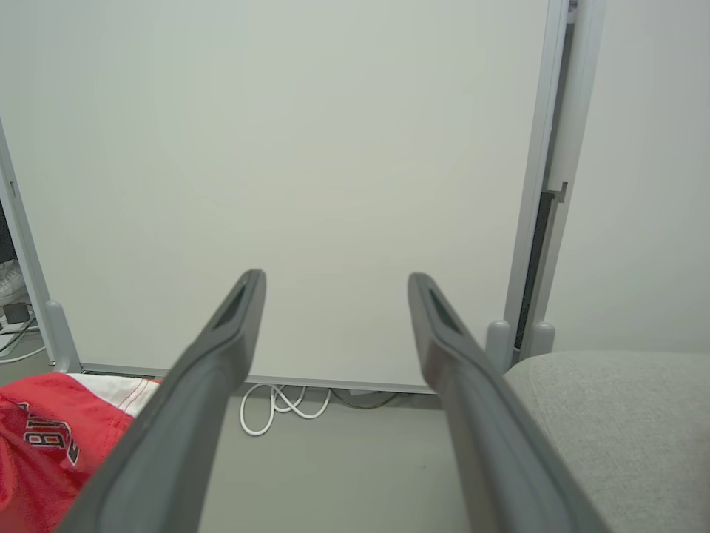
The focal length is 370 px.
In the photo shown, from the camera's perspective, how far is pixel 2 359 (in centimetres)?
95.7

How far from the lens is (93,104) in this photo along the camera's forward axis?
0.609 metres

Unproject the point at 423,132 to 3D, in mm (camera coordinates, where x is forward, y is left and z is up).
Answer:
(588, -108, 215)

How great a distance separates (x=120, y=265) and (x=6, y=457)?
1.992ft

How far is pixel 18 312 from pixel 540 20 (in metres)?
1.576

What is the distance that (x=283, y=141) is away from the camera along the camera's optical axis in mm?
609

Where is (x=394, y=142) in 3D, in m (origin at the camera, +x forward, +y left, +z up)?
(0.597, -0.063, 0.203)

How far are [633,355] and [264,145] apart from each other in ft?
1.966

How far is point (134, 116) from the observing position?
2.008 feet

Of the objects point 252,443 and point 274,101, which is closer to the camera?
point 274,101

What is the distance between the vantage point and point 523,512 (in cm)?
5.2

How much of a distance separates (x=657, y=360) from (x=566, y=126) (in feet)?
1.188

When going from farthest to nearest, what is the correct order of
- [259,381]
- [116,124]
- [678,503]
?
[259,381]
[116,124]
[678,503]

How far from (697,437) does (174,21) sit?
0.816 meters

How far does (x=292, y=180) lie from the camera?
632 millimetres

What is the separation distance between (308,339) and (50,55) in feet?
2.278

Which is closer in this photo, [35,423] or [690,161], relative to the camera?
[35,423]

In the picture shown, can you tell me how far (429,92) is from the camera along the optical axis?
1.860 ft

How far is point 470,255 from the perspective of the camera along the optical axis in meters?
0.658

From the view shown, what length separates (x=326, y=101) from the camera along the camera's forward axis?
1.909 ft

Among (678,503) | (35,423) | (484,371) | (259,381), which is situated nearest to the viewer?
(484,371)

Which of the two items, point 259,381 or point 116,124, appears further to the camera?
point 259,381

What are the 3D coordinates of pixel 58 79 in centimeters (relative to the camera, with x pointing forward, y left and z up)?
(59.8, 52.5, 33.1)
